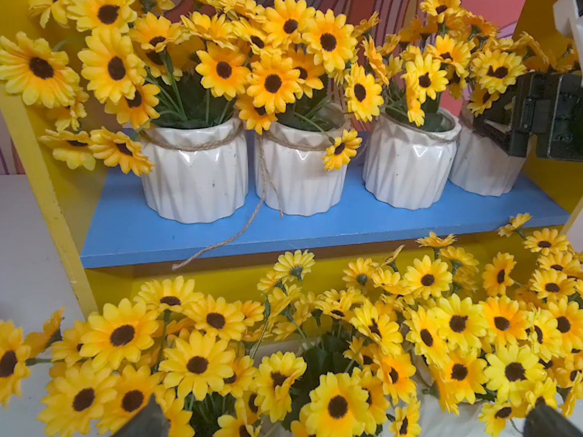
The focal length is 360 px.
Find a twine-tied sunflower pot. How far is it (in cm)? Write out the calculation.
Position in the image: (197, 182)
Edges: (189, 129), (202, 222)
Size in the image = √((202 - 189)² + (222 - 129)²) = 94 px
Physical size ≈ 7.6 cm
Depth = focal length · physical size / size in the image = 360 · 7.6 / 94 = 29.1 cm
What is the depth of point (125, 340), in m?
0.194
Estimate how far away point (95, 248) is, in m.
0.277
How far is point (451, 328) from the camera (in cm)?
26.2
